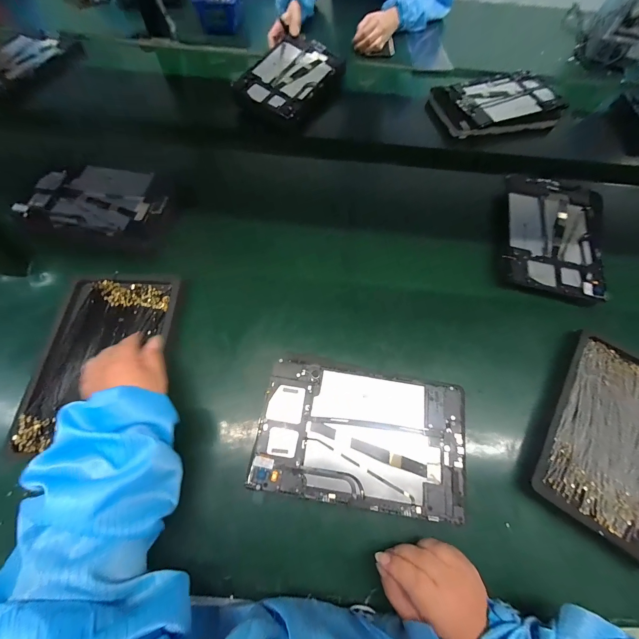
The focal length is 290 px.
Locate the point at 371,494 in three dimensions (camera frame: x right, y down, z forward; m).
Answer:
(0.057, 0.194, 0.324)

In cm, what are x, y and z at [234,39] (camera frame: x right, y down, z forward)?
(-21.9, -72.1, 75.4)

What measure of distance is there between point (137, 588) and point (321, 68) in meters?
0.889

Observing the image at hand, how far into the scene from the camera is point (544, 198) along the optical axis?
0.523m

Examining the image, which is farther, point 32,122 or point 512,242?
point 32,122

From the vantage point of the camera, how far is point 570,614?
0.266 m

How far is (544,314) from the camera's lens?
443 millimetres

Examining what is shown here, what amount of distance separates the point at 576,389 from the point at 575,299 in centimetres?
14.9

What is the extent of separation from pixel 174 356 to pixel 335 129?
3.706 feet

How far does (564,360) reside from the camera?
40.6 centimetres

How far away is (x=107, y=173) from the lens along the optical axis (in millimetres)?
513

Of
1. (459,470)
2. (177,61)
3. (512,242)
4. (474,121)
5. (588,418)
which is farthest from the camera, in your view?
(177,61)

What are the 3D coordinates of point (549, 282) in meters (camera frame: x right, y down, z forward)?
(0.360, -0.058, 0.457)

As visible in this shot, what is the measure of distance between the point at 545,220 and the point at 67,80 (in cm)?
108.6

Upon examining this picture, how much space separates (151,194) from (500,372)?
0.618 metres

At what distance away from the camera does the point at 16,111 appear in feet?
2.139

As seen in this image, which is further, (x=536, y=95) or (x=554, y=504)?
(x=536, y=95)

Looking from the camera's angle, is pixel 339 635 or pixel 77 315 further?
pixel 77 315

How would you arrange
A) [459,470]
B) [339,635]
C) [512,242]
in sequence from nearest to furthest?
[339,635] → [459,470] → [512,242]

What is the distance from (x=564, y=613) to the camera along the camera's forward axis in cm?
26.9

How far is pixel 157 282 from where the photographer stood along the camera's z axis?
43.8 cm

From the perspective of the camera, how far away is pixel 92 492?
23.0cm

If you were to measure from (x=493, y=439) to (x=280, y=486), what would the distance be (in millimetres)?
276
